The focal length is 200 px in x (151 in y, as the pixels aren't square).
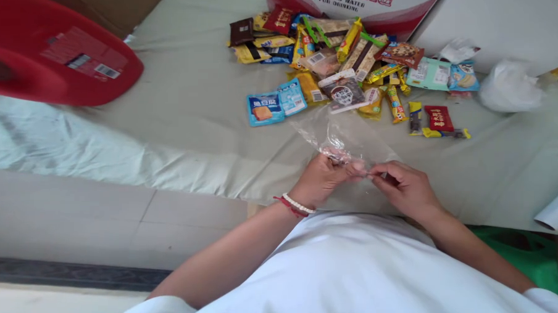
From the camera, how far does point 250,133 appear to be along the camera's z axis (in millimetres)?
407

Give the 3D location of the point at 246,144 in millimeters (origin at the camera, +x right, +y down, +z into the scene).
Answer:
(-57, -32, 408)

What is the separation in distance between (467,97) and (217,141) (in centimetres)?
57.4

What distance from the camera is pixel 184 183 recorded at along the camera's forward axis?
42.3 cm

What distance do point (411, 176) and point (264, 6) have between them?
0.592 meters

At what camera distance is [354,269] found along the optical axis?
0.209 meters

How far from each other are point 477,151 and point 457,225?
0.780 ft

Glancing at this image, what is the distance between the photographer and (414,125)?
0.349 m

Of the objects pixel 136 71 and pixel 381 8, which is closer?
pixel 381 8

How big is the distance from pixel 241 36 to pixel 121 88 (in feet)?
0.834

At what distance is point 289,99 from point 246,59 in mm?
143

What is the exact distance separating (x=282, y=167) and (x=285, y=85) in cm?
21.8

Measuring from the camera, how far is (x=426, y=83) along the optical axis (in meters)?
0.332

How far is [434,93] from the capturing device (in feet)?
1.174

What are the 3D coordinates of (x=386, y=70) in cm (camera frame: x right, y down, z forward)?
(21.2, -23.4, 33.5)

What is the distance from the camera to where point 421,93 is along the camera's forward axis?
362 mm

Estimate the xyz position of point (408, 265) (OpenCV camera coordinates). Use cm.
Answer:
(14.3, 16.3, 20.7)

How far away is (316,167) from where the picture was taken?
31.3 cm

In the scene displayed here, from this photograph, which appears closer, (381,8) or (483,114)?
(381,8)

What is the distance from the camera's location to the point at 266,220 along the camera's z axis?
30.0cm
